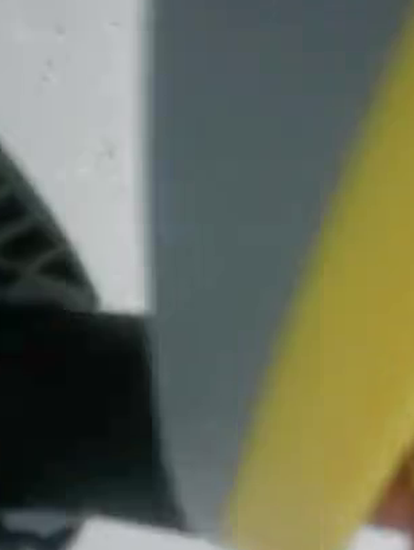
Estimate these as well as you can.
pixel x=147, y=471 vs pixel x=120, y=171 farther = pixel x=120, y=171
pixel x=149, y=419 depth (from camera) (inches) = 2.8
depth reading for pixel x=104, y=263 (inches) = 12.9
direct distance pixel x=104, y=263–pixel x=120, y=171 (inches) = 2.0
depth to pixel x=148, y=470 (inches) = 2.9
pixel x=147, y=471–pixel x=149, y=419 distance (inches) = 0.3
